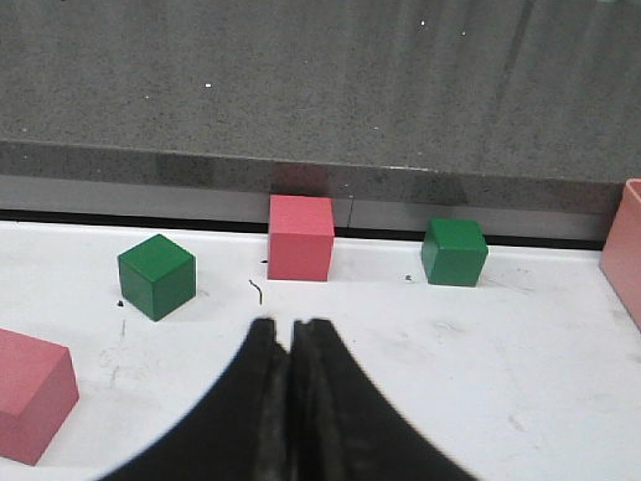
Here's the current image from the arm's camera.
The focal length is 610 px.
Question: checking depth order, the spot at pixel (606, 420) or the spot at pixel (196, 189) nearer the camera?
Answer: The spot at pixel (606, 420)

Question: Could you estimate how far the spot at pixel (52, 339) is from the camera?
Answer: Around 506 mm

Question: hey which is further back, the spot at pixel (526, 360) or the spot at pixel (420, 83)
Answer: The spot at pixel (420, 83)

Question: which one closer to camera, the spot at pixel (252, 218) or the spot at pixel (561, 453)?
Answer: The spot at pixel (561, 453)

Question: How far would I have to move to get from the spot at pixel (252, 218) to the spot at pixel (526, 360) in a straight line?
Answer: Around 298 mm

